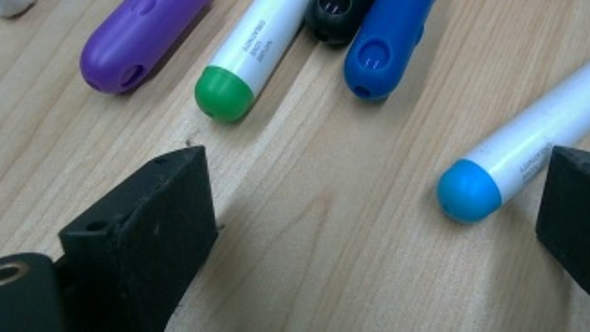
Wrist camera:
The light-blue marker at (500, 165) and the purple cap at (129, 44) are 10 cm apart.
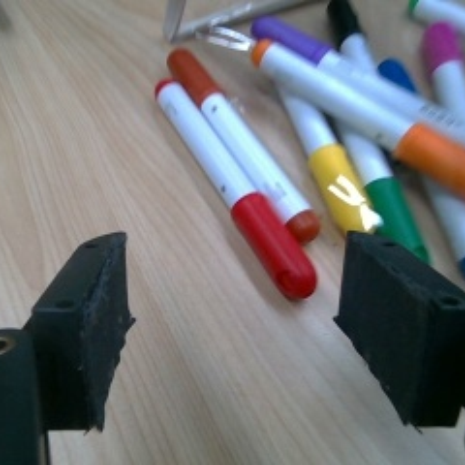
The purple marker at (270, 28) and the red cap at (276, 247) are 13 cm apart.
